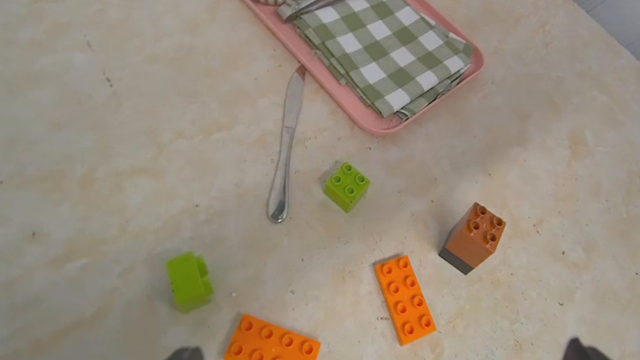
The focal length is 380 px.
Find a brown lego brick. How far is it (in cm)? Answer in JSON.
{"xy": [473, 239], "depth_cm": 31.3}
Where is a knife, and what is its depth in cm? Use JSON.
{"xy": [295, 90], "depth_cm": 41.9}
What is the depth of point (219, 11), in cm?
45.7
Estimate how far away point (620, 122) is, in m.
0.522
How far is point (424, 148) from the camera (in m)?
0.419
